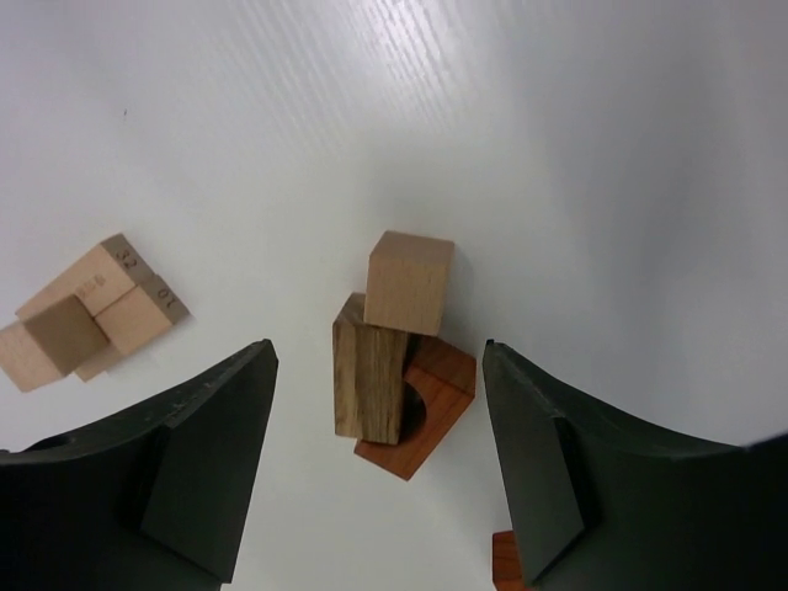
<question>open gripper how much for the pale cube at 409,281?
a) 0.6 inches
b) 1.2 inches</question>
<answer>b</answer>
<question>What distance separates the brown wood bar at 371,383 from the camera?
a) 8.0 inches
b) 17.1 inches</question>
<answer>a</answer>
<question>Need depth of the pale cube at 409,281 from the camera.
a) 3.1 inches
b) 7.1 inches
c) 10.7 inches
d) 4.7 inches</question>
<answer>b</answer>
